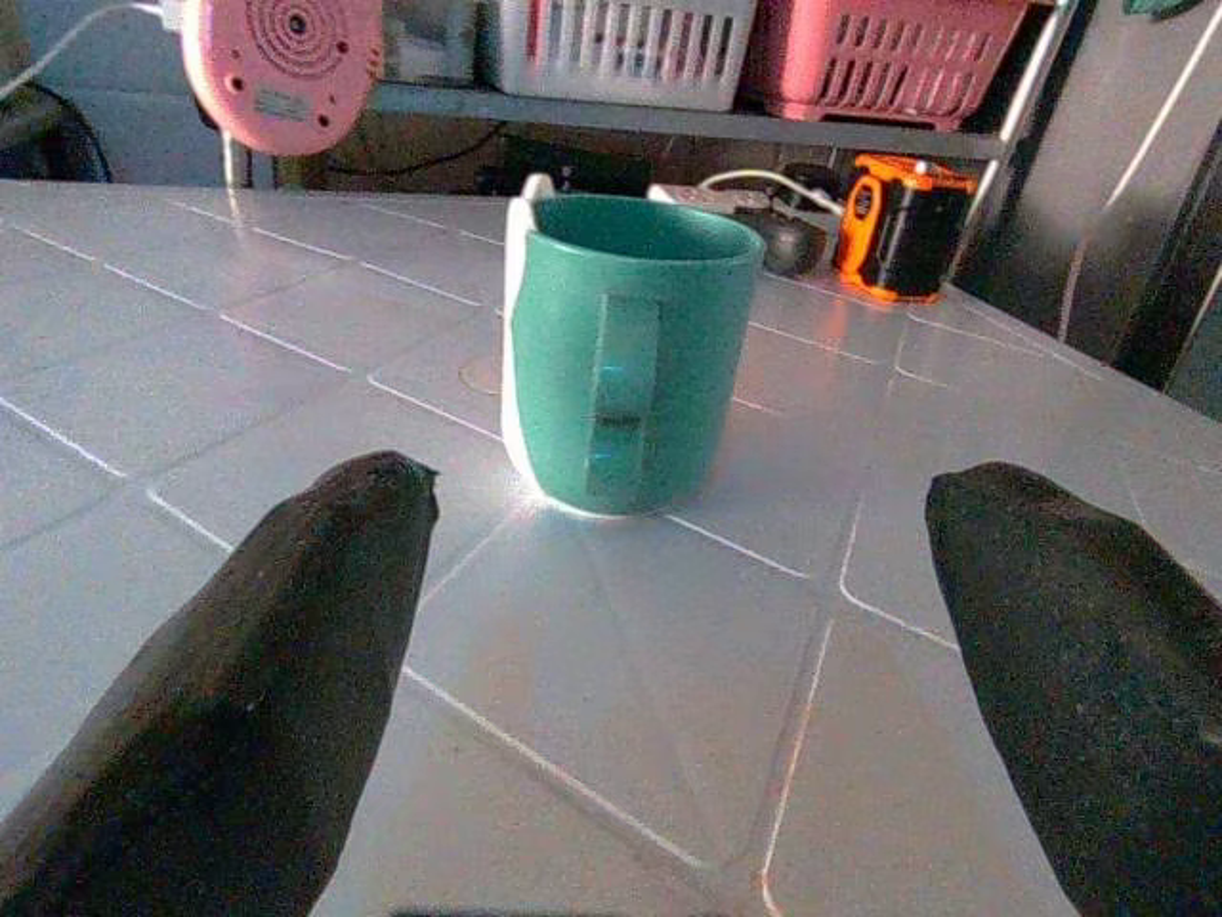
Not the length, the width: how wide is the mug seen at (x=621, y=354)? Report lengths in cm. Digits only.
7.6

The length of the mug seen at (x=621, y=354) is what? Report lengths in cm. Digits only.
11.5

